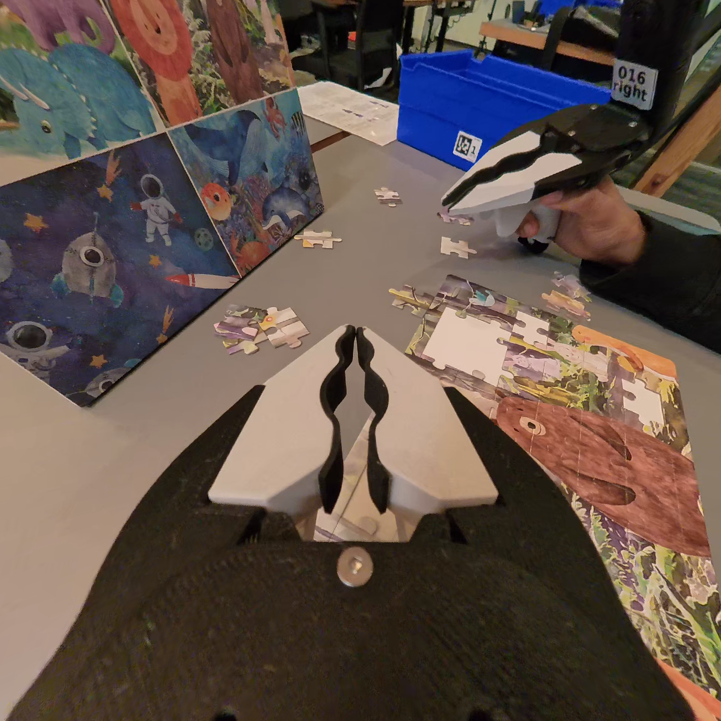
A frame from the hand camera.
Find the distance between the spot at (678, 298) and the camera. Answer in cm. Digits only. 28.5
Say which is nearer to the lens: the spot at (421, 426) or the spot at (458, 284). spot at (421, 426)
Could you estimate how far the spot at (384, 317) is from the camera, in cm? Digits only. 26.9
